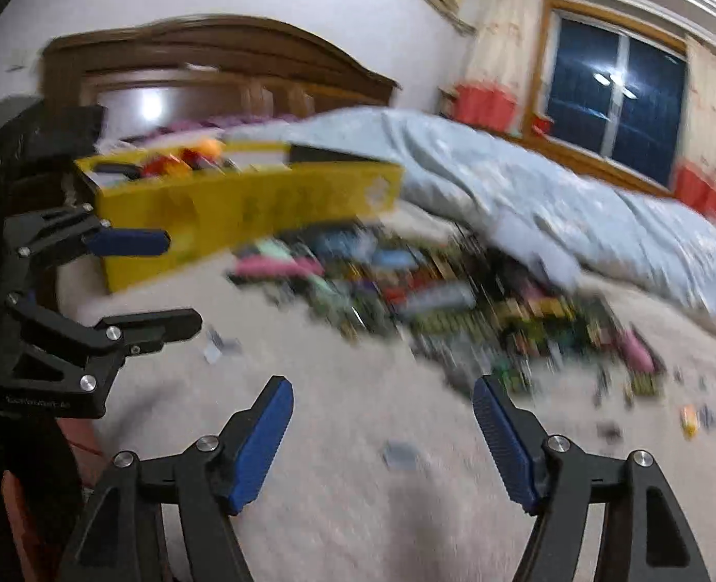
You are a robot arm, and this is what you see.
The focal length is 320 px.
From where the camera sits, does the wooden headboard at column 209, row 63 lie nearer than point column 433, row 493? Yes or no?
No.
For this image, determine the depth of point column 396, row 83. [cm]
Approximately 186.7 centimetres.
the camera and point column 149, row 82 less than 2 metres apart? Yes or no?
Yes.
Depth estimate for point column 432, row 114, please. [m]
2.466 metres, roughly.
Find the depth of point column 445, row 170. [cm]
Roughly 66.4 centimetres from the viewpoint.
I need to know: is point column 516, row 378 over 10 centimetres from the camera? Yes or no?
Yes.
